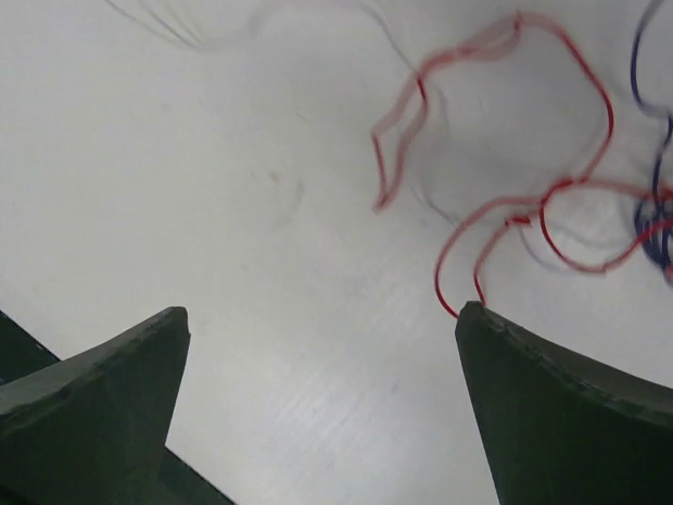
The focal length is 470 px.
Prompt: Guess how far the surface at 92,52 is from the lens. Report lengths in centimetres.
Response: The camera is 27.2 centimetres from the surface at 92,52.

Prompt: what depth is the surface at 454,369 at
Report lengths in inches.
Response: Depth: 10.4 inches.

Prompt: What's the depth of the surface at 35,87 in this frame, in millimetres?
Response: The camera is 292 millimetres from the surface at 35,87.

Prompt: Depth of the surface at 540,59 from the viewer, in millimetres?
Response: I'd estimate 207 millimetres.

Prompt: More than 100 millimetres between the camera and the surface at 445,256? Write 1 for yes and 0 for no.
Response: 1

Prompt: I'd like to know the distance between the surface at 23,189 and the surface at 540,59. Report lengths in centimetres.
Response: 33.5 centimetres

